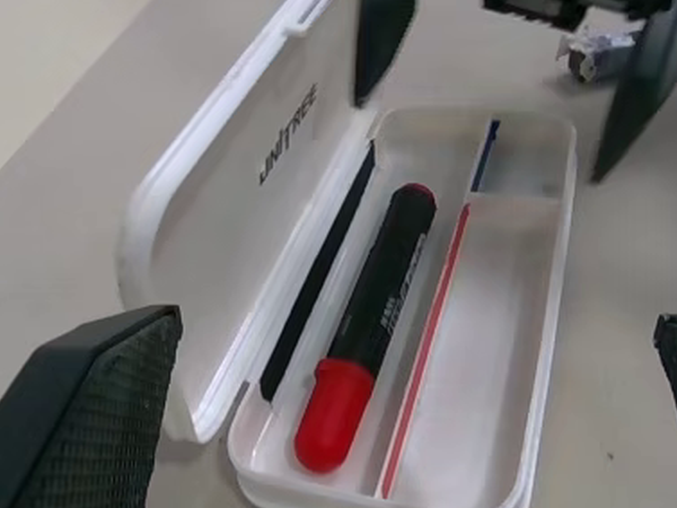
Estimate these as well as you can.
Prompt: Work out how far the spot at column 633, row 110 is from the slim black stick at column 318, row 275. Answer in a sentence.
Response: The spot at column 633, row 110 and the slim black stick at column 318, row 275 are 11.6 cm apart.

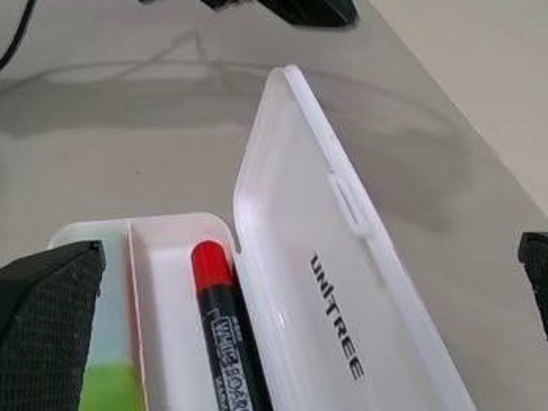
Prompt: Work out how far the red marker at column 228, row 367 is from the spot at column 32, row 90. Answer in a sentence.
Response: The red marker at column 228, row 367 and the spot at column 32, row 90 are 25.9 cm apart.

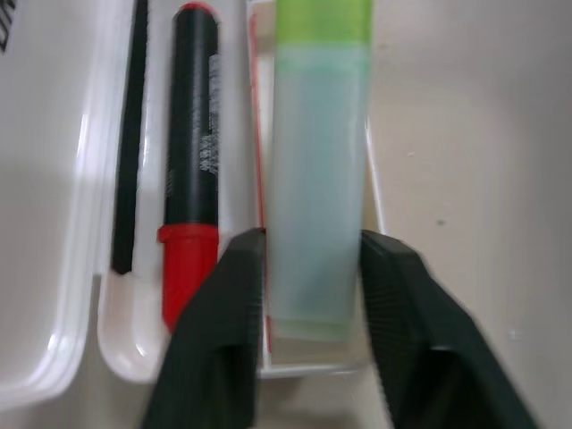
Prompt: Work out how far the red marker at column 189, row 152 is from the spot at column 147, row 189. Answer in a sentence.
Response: The red marker at column 189, row 152 and the spot at column 147, row 189 are 2.6 cm apart.

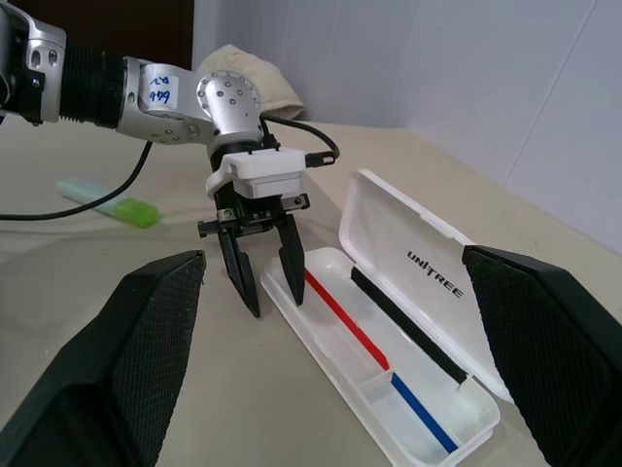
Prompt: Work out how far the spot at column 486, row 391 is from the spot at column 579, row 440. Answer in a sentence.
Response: The spot at column 486, row 391 and the spot at column 579, row 440 are 22.6 cm apart.

